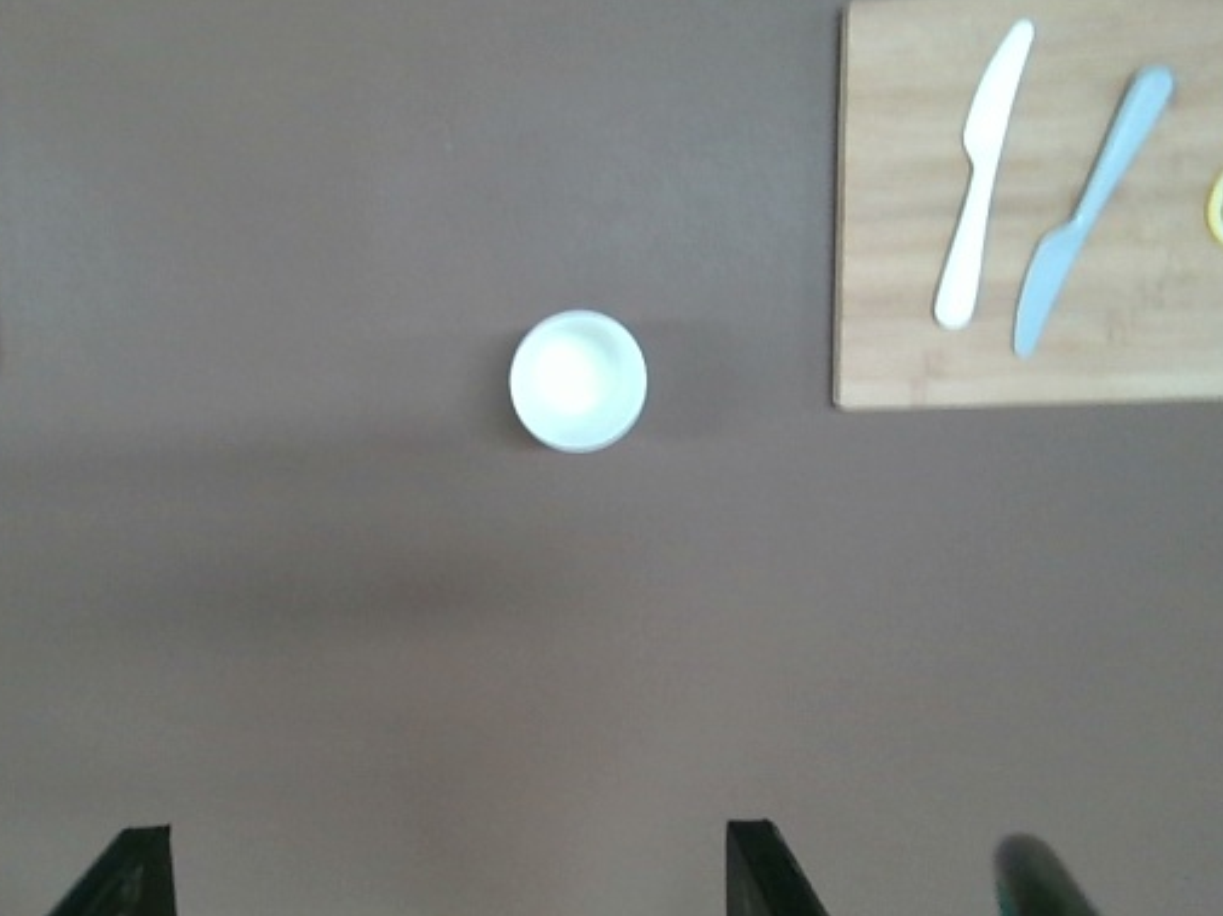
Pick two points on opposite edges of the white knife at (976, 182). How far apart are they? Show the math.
Physical size: about 17.2 cm
Edge pixels: (946, 325), (1010, 29)
Size in the image = sqrt((1010 - 946)^2 + (325 - 29)^2) = 303 px
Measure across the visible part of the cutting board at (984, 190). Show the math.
Physical size: about 21.8 cm
Edge pixels: (839, 190), (1209, 190)
Size in the image = 1209 - 839 = 370 px
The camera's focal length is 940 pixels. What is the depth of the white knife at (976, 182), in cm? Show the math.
Distance = focal length * physical size / size in the image = 940 * 17.2 / 303 = 53.4 cm
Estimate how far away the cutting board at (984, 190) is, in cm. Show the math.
Distance = focal length * physical size / size in the image = 940 * 21.8 / 370 = 55.4 cm
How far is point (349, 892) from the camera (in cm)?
69.4
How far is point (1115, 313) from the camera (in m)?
0.569
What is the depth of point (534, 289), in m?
0.598
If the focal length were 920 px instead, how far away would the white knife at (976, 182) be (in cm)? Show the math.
Distance = focal length * physical size / size in the image = 920 * 17.2 / 303 = 52.2 cm
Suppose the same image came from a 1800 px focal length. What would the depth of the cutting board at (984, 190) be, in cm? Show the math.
Distance = focal length * physical size / size in the image = 1800 * 21.8 / 370 = 106.1 cm
